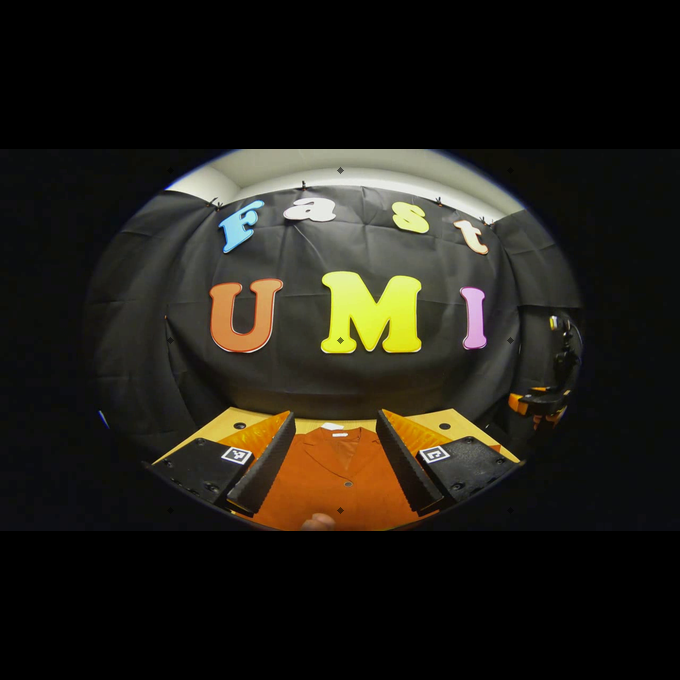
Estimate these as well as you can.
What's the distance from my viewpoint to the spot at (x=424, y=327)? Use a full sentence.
The distance between the lens and the spot at (x=424, y=327) is 52.2 cm.

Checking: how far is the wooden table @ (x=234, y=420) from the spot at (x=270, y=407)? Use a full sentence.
The vector from the wooden table @ (x=234, y=420) to the spot at (x=270, y=407) has a length of 19.0 cm.

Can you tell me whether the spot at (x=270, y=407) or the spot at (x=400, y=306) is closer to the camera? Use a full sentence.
The spot at (x=270, y=407) and the spot at (x=400, y=306) differ in depth, and the closer of them is the spot at (x=400, y=306).

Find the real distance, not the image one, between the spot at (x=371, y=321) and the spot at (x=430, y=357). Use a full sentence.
Taking depth into account, the spot at (x=371, y=321) and the spot at (x=430, y=357) are 25.4 cm apart.

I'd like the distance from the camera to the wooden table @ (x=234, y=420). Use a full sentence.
The wooden table @ (x=234, y=420) has a depth from the camera of 54.2 cm.

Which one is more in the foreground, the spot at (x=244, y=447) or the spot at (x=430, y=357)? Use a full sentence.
The spot at (x=244, y=447) and the spot at (x=430, y=357) differ in depth, and the closer of them is the spot at (x=244, y=447).

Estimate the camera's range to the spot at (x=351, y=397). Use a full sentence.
The distance between the lens and the spot at (x=351, y=397) is 57.1 cm.

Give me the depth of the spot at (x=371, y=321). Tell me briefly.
The depth of the spot at (x=371, y=321) is 51.2 cm.

